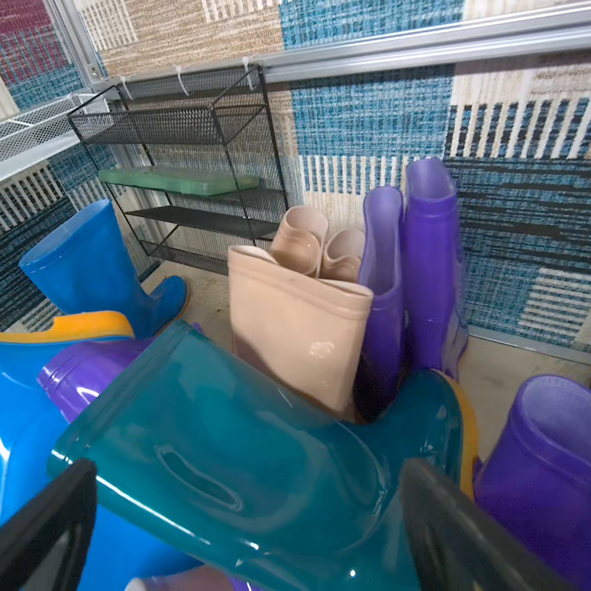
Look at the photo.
Find: distance between gripper tips and the dark teal boot at [242, 434]. Round it. Reply in plain English.
=> Straight-line range from the fingertips to the dark teal boot at [242, 434]: 15cm.
